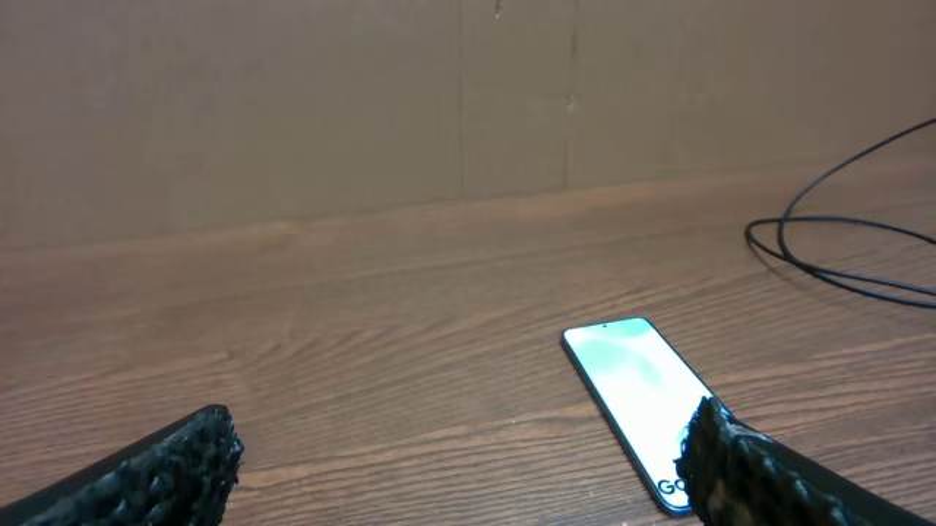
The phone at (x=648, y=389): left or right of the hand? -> From what I can see, right.
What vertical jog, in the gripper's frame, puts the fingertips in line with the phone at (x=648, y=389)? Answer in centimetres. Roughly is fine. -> You'd move 14 cm down.
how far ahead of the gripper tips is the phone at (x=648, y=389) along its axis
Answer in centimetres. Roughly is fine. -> It's 18 cm.
